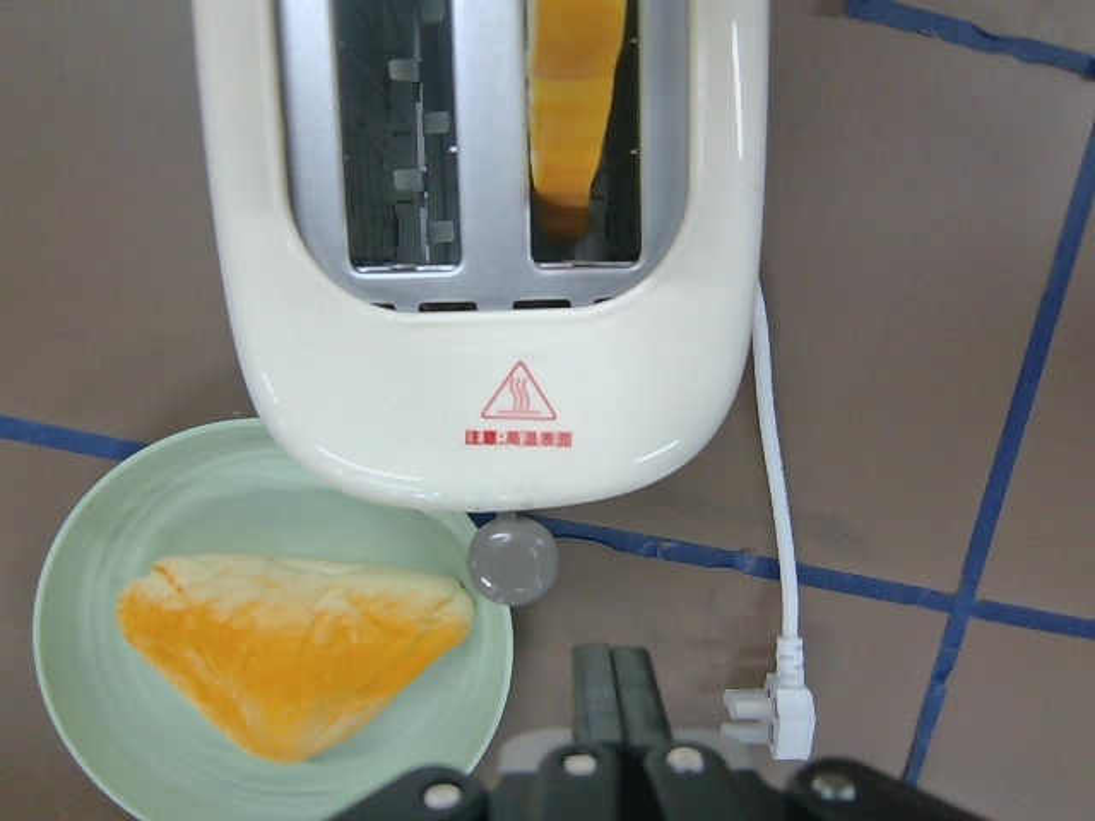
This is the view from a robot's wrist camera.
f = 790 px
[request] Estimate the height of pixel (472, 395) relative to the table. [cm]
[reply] 15.7
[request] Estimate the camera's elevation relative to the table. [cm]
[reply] 33.8
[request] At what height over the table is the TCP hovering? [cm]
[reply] 19.1
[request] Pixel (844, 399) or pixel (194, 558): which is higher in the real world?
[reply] pixel (194, 558)
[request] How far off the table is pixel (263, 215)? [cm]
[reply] 15.5
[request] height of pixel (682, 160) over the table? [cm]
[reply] 15.5
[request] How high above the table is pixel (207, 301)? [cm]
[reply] 0.0
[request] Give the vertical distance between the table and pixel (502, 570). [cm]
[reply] 13.8
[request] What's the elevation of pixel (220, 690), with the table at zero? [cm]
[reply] 3.8
